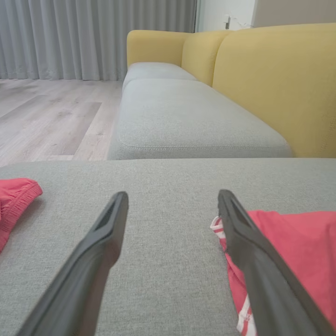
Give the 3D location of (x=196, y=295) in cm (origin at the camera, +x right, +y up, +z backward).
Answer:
(2.8, -12.3, -21.2)

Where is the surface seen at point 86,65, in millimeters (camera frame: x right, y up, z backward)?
(-1215, 1537, -3459)

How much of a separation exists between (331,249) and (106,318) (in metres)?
0.218

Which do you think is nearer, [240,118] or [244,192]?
[244,192]

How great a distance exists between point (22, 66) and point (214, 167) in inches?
156.92

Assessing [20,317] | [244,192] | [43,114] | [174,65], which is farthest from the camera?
[174,65]

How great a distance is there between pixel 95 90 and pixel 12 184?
9.228ft

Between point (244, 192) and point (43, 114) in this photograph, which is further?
point (43, 114)

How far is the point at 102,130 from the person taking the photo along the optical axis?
1.688 m

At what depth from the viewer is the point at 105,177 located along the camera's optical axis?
396mm

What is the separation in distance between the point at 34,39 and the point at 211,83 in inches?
116.59

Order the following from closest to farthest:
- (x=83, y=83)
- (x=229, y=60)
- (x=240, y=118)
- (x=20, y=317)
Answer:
(x=20, y=317), (x=240, y=118), (x=229, y=60), (x=83, y=83)

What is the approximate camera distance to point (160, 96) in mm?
1017

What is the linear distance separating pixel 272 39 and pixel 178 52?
1940 millimetres

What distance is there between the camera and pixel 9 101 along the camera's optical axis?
7.506 ft

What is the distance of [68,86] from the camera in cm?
310.0

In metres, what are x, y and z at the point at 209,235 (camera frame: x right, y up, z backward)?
(0.051, -0.083, -0.275)

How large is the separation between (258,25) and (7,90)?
279.6cm

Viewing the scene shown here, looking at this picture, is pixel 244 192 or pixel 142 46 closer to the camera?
pixel 244 192

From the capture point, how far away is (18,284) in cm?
21.7

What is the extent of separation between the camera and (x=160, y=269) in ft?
0.769

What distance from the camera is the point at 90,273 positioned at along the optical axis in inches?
2.59

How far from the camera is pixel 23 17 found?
10.210 feet
